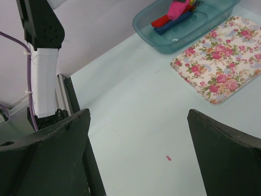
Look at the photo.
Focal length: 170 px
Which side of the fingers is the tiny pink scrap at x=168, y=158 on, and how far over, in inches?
Something like 3.0 inches right.
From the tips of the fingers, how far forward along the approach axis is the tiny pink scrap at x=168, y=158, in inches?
Around 2.5 inches to go.
